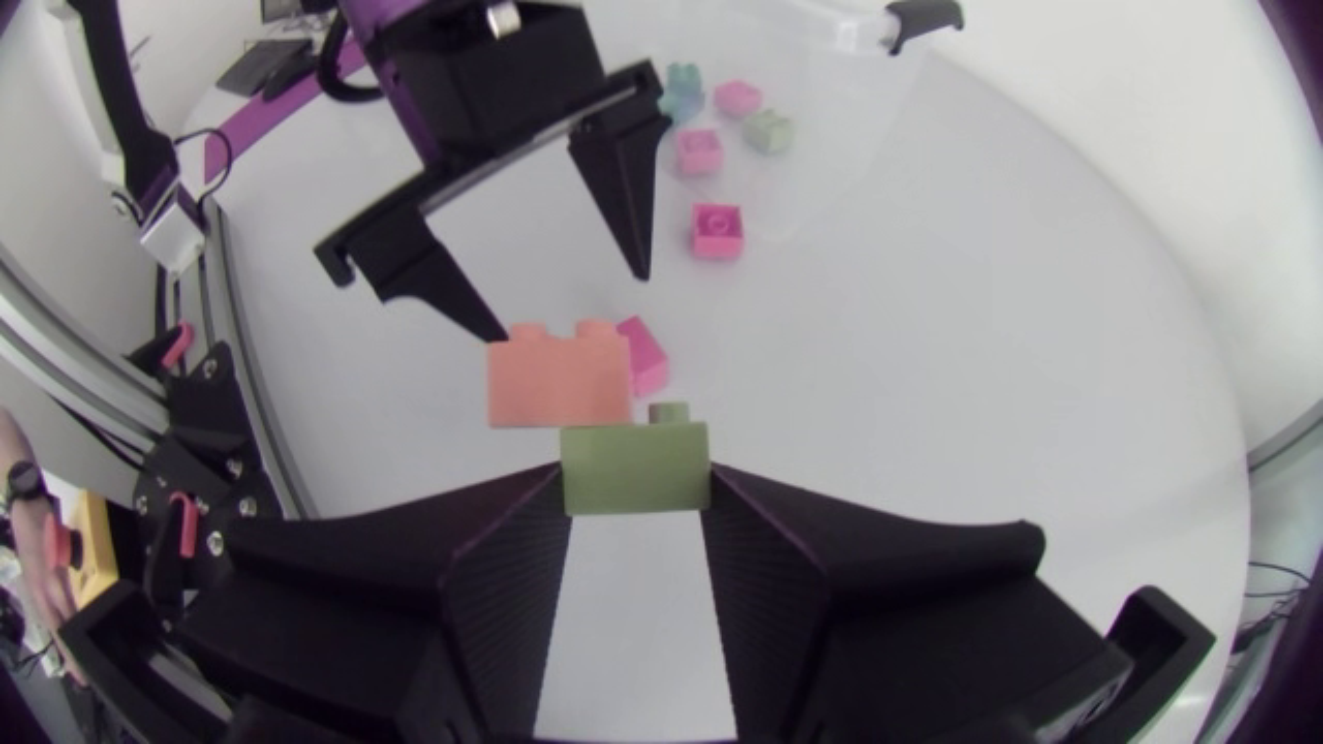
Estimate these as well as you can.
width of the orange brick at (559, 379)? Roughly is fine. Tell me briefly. The orange brick at (559, 379): about 2 cm.
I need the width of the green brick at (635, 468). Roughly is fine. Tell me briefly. Approximately 2 cm.
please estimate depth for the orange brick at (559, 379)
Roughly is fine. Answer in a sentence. It's roughly 10 cm from the lens.
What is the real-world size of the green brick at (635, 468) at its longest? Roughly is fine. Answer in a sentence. I'd guess 3 cm.
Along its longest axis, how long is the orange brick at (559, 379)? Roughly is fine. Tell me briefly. close to 3 cm
